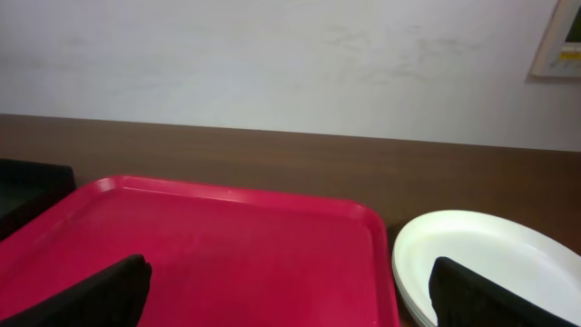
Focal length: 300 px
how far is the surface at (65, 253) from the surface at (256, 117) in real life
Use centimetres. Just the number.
40.7
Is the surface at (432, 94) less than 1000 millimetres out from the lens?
Yes
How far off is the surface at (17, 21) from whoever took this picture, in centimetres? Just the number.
61.0
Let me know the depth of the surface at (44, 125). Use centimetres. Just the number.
65.4
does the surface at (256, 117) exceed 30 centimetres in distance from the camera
Yes
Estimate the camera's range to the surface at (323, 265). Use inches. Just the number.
12.2
